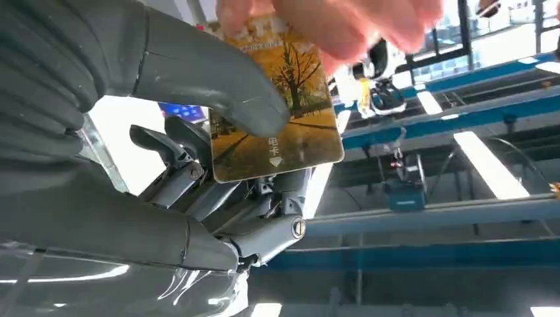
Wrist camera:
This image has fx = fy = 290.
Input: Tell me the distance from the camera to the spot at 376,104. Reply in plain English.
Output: Relative to the camera, the spot at 376,104 sits at a depth of 1.98 m.
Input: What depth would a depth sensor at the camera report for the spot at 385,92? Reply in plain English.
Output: Relative to the camera, the spot at 385,92 sits at a depth of 1.95 m.
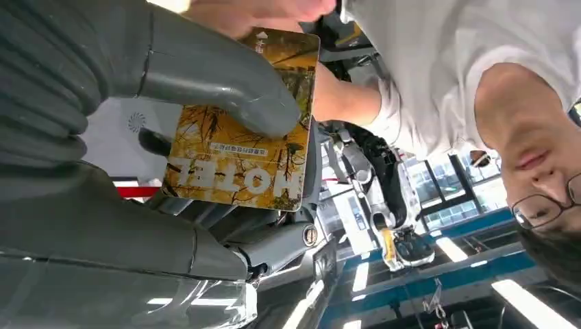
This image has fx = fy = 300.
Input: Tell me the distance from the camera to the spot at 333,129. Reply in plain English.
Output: Relative to the camera, the spot at 333,129 sits at a depth of 1.88 m.
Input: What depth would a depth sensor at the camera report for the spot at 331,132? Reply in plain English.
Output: Relative to the camera, the spot at 331,132 sits at a depth of 1.88 m.
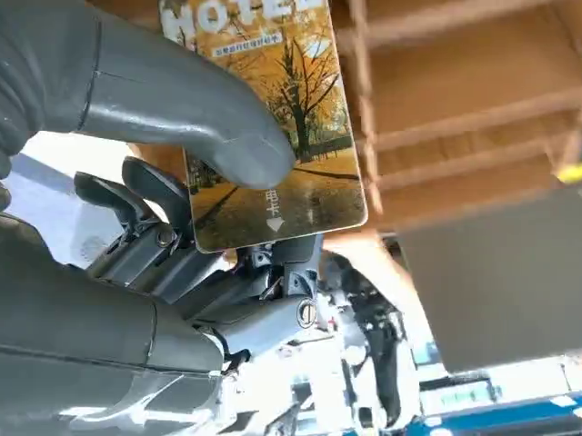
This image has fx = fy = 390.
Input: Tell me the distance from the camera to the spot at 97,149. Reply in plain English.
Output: Relative to the camera, the spot at 97,149 sits at a depth of 0.35 m.
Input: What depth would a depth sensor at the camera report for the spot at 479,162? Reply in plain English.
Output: Relative to the camera, the spot at 479,162 sits at a depth of 0.20 m.
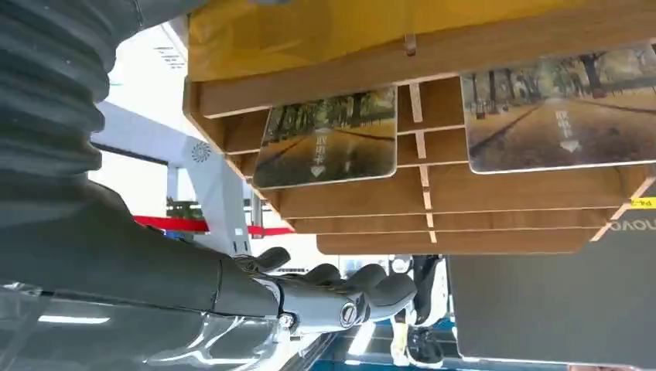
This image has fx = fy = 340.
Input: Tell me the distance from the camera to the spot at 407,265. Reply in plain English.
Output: Relative to the camera, the spot at 407,265 sits at a depth of 1.90 m.
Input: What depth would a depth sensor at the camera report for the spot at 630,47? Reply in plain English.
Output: Relative to the camera, the spot at 630,47 sits at a depth of 0.10 m.
